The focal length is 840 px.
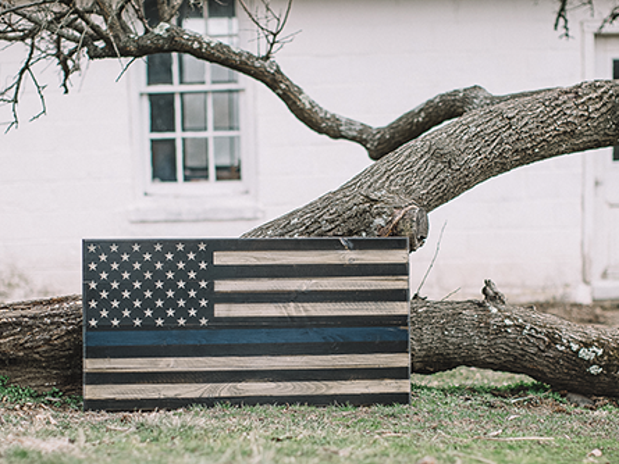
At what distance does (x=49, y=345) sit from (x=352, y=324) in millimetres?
1600

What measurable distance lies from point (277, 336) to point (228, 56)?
1.88m

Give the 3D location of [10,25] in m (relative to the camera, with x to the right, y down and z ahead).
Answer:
(-1.60, -1.11, 4.46)

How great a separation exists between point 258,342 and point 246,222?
3681 mm

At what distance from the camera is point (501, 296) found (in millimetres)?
4758

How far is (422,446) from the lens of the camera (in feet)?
11.6

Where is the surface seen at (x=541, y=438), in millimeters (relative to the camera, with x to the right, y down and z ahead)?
(1047, 934, 3822)

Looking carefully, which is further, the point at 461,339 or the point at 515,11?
the point at 515,11

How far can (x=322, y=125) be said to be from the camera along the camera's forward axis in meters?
5.39

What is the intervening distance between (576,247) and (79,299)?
5114 millimetres

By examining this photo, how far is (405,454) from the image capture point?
340 cm

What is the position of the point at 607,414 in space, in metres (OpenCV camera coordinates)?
(1.51, 0.93, 4.34)

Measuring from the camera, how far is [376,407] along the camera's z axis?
13.3 ft

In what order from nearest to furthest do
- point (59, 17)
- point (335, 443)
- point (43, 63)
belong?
point (335, 443), point (59, 17), point (43, 63)

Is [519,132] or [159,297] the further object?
[519,132]

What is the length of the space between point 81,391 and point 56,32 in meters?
1.94

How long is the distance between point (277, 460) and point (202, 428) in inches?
20.8

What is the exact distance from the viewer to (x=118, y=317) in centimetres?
387

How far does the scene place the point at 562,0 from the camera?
6064 mm

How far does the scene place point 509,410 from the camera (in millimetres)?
4424

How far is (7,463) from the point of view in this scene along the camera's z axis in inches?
123

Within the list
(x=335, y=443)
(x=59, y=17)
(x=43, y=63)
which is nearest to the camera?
(x=335, y=443)

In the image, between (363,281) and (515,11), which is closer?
(363,281)
